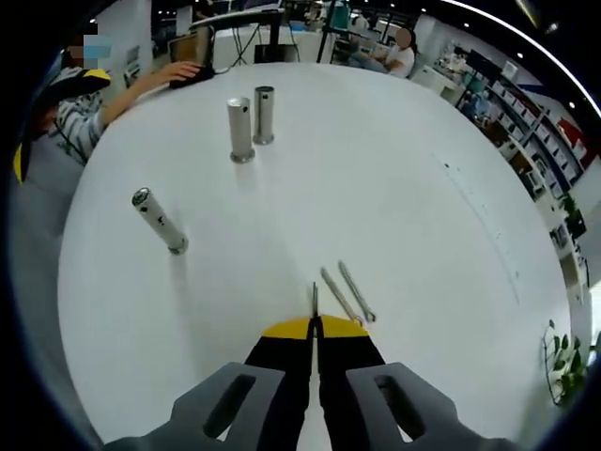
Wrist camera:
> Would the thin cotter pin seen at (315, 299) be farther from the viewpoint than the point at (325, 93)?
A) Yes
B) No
B)
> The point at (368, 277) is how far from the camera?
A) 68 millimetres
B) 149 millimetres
B)
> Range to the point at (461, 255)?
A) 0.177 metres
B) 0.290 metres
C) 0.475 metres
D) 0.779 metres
A)
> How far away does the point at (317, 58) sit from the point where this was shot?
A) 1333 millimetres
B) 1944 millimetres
A)
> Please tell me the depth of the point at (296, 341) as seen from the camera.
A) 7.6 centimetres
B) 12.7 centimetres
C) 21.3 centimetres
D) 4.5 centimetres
A)
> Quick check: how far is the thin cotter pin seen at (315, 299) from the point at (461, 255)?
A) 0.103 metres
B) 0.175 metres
B)
